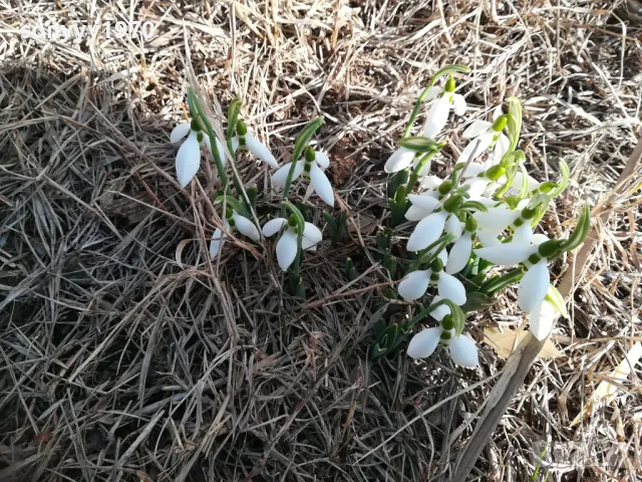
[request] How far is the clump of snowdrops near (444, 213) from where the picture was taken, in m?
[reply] It's about 0.326 m away.
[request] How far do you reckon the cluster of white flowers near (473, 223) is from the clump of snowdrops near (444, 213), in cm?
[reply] 1.2 cm
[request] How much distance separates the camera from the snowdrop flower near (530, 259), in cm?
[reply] I'd say 31.2 cm.
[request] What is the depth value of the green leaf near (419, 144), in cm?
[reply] It's roughly 34.8 cm from the lens.
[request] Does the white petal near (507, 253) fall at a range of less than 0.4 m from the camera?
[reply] Yes.
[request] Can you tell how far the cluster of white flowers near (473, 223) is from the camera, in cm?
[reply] Close to 32.3 cm.
